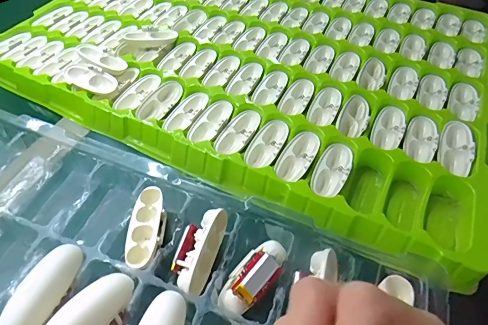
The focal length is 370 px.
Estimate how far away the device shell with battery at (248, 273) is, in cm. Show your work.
Endpoints: (280, 243), (226, 311)
True span ≈ 6.1 cm
Span in pixels = √((280 - 226)² + (311 - 243)²) = 87 px
Distance from the camera = focal length × true span / span in pixels = 370 × 6.1 / 87 = 25.9 cm
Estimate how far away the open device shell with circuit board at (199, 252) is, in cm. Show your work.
Endpoints: (220, 208), (188, 294)
True span ≈ 6.8 cm
Span in pixels = √((220 - 188)² + (294 - 208)²) = 92 px
Distance from the camera = focal length × true span / span in pixels = 370 × 6.8 / 92 = 27.3 cm
